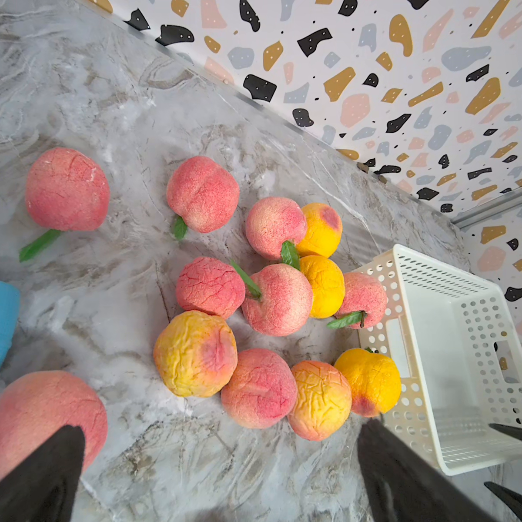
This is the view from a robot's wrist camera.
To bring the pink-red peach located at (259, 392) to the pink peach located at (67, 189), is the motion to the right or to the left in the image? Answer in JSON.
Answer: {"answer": "left"}
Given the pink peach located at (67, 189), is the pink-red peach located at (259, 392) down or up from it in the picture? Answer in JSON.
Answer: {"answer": "down"}
